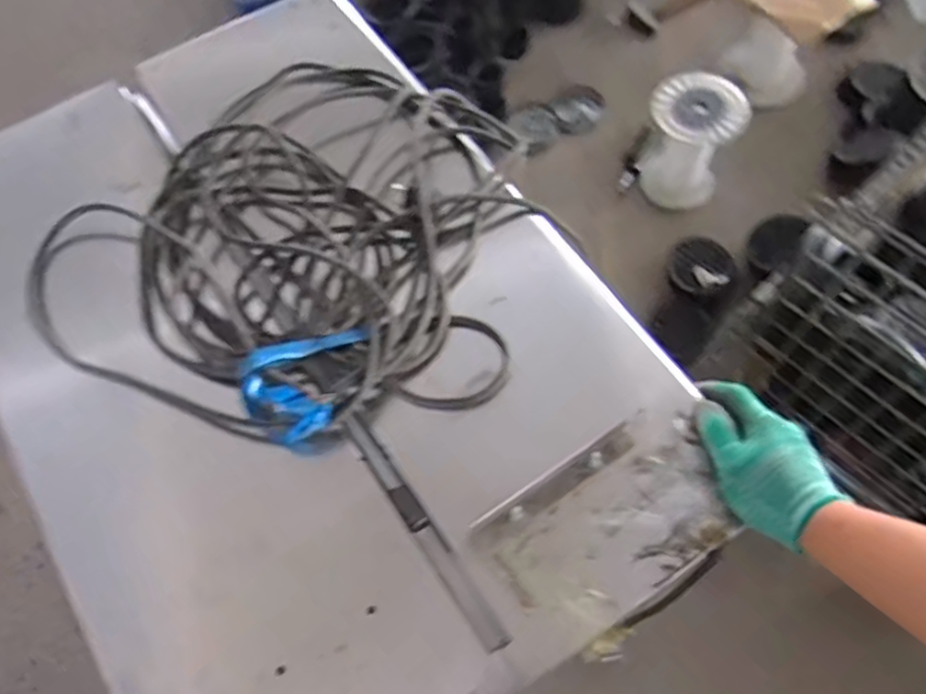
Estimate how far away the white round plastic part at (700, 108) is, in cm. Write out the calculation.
Edge pixels: (648, 108), (752, 109)
Real span ~ 22.0 cm
Apparent span = sqrt((752 - 648)**2 + (109 - 108)**2) = 104 px
Focal length ~ 670 px
Depth = focal length * real span / apparent span = 670 * 22.0 / 104 = 141.7 cm
